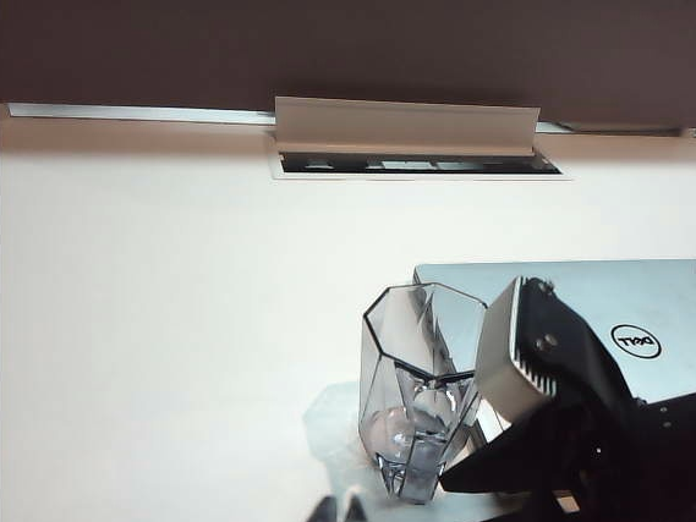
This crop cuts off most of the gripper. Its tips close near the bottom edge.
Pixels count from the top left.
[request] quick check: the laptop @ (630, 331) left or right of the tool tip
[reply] Right
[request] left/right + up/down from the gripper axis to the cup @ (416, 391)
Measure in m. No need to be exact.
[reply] 0.02 m right and 0.10 m down
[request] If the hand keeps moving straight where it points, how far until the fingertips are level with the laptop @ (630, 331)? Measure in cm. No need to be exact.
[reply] 33 cm
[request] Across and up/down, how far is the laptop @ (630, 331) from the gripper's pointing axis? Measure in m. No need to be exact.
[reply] 0.20 m right and 0.17 m down
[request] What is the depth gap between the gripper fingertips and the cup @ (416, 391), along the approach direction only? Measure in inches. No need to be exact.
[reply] 6 in
